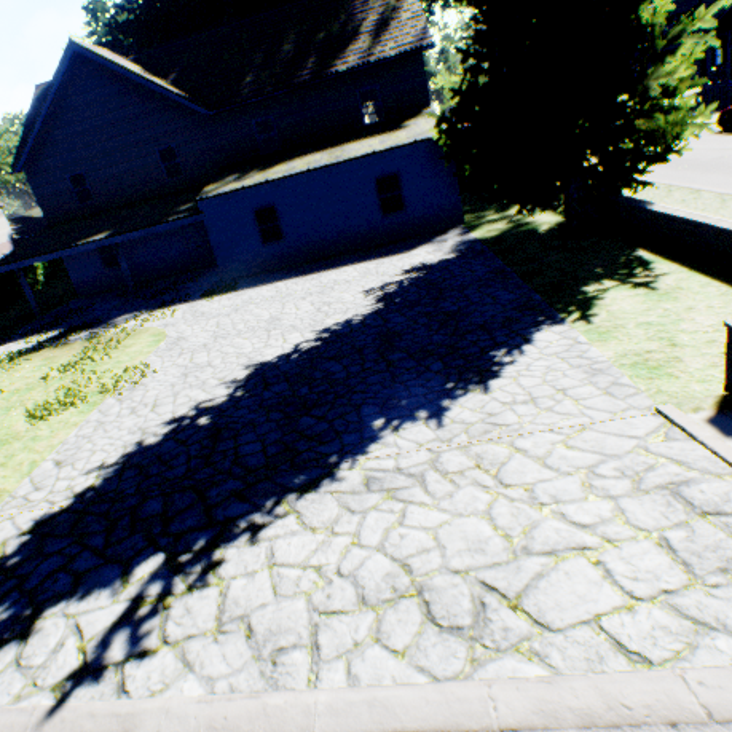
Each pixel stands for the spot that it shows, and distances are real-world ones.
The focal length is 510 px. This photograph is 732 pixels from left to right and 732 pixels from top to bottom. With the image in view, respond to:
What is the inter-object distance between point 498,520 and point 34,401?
12069 mm

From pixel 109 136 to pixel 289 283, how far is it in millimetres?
13885

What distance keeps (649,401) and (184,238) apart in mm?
23652

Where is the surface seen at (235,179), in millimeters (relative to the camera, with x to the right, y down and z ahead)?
(-5635, -7968, 21007)

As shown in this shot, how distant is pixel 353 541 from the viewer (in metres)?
5.67

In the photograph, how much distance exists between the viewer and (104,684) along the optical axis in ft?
15.1

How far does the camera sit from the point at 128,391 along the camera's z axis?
454 inches

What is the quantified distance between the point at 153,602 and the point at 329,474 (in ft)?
8.62

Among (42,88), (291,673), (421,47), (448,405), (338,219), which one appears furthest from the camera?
(42,88)

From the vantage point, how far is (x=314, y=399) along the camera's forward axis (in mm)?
9160

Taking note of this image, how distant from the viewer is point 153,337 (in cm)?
1542

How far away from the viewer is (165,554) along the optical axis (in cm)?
605

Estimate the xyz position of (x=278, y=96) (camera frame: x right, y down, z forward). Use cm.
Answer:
(-412, -1245, 2284)

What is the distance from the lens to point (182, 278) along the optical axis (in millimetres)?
24183

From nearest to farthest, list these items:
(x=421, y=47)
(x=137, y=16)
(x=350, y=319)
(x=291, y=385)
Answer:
(x=291, y=385) → (x=350, y=319) → (x=421, y=47) → (x=137, y=16)

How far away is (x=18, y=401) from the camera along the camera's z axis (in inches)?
498

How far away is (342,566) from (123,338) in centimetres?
1335

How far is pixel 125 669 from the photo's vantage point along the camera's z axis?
4705mm

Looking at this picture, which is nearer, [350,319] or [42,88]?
[350,319]

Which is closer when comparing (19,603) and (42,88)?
(19,603)

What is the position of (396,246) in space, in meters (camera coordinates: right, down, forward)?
(1.05, -4.58, 19.50)

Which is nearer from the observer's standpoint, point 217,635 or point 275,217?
point 217,635

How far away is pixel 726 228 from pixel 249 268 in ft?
52.4
